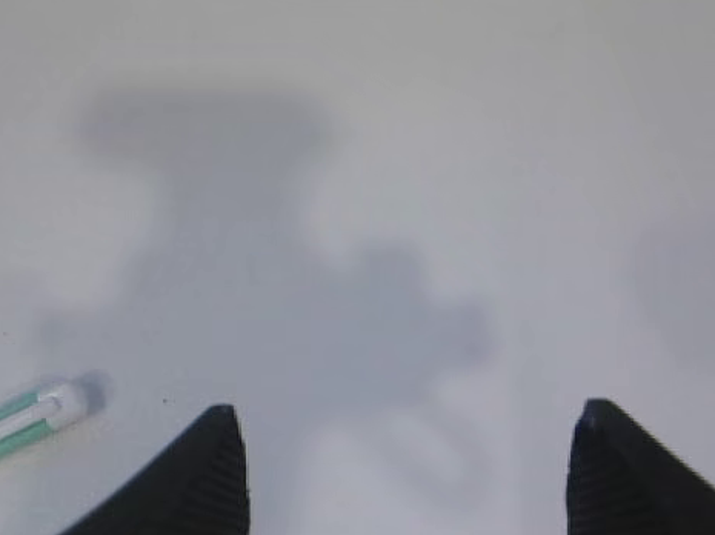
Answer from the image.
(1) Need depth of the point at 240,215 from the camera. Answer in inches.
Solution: about 11.8 inches
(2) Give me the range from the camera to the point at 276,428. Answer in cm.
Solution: about 28.1 centimeters
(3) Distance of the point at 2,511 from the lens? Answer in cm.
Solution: about 27.4 centimeters
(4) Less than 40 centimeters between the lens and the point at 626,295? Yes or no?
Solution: yes
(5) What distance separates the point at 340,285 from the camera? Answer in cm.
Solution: about 29.4 centimeters
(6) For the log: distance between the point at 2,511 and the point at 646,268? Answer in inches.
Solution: about 10.0 inches
